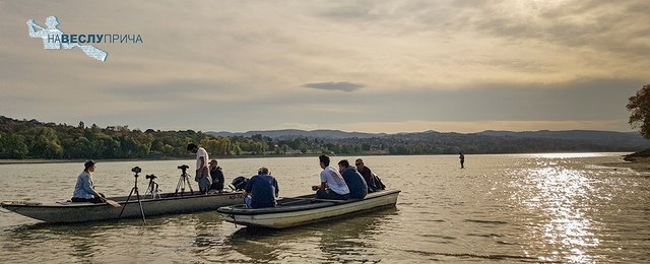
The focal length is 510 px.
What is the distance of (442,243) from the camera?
1528 cm

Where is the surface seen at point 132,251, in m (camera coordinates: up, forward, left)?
(-3.39, 14.61, 5.46)

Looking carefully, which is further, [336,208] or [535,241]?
[336,208]

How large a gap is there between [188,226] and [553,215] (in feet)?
48.0

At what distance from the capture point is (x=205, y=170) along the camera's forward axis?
2209cm

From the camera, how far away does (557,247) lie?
47.3 feet

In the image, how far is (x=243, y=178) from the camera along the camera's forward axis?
22.5 meters

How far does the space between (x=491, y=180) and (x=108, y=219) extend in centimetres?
3908

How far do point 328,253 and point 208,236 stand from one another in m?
4.94

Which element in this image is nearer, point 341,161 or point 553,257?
point 553,257

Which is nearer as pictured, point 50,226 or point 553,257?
point 553,257

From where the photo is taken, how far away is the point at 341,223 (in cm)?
1902

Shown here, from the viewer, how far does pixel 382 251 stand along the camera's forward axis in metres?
14.3

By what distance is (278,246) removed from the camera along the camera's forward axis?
15062 millimetres

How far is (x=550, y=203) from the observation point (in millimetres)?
26328

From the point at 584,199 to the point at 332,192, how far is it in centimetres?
1639

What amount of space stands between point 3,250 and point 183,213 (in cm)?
762

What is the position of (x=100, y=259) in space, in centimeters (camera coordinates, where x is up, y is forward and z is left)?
(-336, 1358, 593)

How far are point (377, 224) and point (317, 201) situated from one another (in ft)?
7.84

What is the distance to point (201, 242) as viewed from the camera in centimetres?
1600

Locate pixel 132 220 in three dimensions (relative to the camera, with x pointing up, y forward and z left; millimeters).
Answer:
(-3487, 20203, 7551)

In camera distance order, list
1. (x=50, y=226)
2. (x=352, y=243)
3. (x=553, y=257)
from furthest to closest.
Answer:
1. (x=50, y=226)
2. (x=352, y=243)
3. (x=553, y=257)

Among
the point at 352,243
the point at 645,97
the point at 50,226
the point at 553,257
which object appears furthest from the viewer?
the point at 645,97
